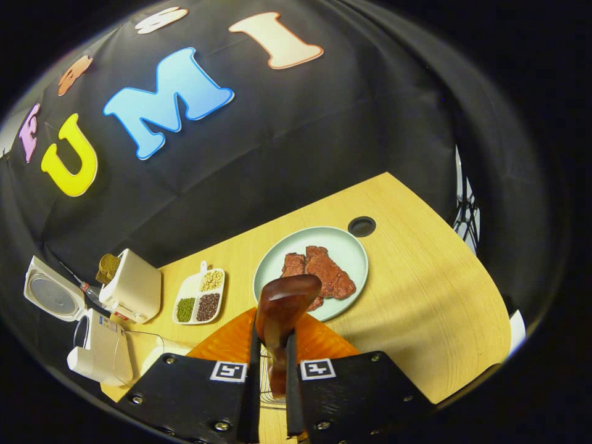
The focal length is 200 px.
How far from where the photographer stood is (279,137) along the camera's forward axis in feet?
1.564

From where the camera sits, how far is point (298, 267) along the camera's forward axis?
0.329 metres

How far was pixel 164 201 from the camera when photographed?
1.695ft

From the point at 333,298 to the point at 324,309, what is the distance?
0.024m

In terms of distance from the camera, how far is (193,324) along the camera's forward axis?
32.8 cm

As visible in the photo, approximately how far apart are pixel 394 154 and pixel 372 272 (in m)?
0.410

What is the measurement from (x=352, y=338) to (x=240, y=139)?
1.765 ft

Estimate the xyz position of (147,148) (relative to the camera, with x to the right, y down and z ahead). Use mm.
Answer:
(-419, -251, 417)

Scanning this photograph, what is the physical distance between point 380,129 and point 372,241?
0.383 m

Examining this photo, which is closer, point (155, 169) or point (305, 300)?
point (305, 300)

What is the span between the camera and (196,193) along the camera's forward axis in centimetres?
52.8

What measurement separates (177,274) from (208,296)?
208 mm

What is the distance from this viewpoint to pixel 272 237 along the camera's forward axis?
1.458 ft

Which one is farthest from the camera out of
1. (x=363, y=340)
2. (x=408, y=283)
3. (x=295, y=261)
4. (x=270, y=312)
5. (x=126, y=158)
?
(x=126, y=158)

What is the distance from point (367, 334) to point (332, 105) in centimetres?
55.6

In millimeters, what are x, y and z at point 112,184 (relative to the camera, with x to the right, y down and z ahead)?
(-592, -148, 428)

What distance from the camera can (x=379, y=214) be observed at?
35.6cm

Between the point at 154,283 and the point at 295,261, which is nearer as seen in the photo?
the point at 295,261

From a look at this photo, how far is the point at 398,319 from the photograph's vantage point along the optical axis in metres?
0.205

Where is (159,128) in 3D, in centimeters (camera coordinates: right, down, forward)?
(-37.0, -30.5, 39.8)

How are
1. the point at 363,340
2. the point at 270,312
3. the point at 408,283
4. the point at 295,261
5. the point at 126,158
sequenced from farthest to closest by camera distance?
the point at 126,158 > the point at 295,261 > the point at 408,283 > the point at 363,340 > the point at 270,312

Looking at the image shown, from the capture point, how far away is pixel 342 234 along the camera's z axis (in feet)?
1.103

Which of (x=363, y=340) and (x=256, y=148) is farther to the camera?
(x=256, y=148)
